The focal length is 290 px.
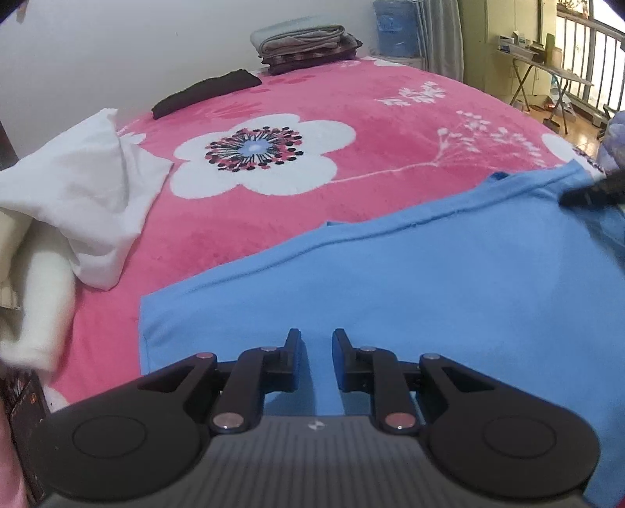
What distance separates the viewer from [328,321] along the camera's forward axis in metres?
0.17

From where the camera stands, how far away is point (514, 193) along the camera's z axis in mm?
219

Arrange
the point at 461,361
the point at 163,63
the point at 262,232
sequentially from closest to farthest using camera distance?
the point at 461,361, the point at 262,232, the point at 163,63

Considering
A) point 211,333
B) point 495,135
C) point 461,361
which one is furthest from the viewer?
point 495,135

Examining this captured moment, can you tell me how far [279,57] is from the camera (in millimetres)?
638

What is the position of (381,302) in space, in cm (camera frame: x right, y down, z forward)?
(4.2, 2.0, 17.7)

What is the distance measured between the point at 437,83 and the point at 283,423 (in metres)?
0.62

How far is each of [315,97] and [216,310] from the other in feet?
1.44

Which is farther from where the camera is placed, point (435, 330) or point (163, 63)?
point (163, 63)

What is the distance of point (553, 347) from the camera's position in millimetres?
134

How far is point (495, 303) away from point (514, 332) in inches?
0.91

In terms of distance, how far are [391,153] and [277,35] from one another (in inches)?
23.56

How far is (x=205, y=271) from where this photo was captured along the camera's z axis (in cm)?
20.9

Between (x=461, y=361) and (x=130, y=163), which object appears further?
(x=130, y=163)

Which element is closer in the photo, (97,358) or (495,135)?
(97,358)

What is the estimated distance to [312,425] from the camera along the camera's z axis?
6.1 centimetres

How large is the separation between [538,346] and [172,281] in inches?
10.68

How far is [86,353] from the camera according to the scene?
18.1 cm

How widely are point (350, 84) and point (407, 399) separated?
1.907 ft

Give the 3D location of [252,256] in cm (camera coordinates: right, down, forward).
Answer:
(-4.5, -1.0, 21.3)

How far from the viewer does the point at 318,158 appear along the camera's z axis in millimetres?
314

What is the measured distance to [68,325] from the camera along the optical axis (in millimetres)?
193

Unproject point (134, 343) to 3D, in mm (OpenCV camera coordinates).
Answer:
(-135, 55, 186)
